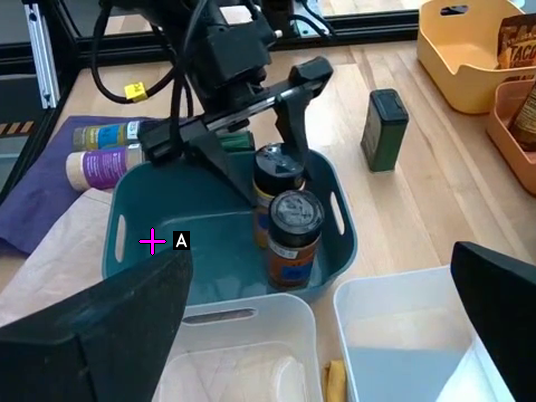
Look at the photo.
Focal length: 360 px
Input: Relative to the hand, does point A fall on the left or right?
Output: left
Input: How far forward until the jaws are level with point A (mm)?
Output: 246 mm
